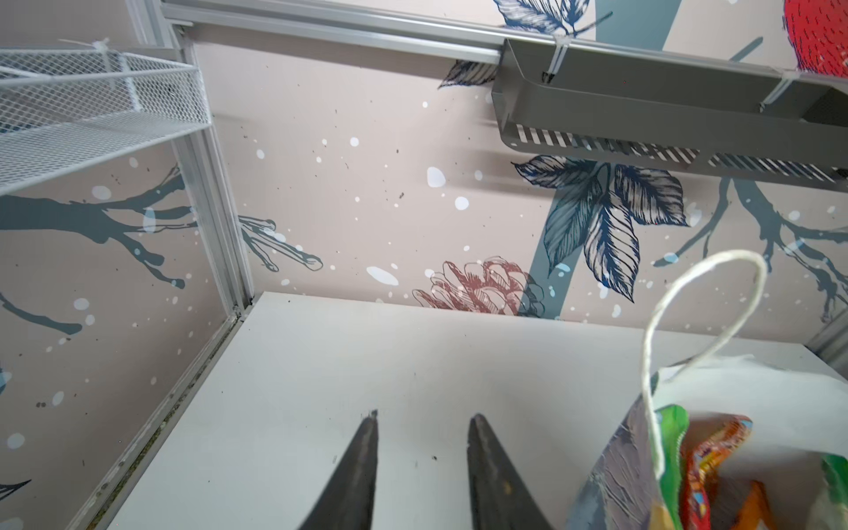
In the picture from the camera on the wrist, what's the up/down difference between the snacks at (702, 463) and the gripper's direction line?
114 mm down in the tool frame.
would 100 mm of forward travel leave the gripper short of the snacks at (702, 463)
no
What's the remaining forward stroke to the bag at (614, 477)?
Estimated 35 mm.
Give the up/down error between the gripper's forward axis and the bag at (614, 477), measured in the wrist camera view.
Move 90 mm down.
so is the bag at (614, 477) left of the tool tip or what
no
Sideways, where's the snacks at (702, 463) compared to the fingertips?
Estimate: 185 mm right.
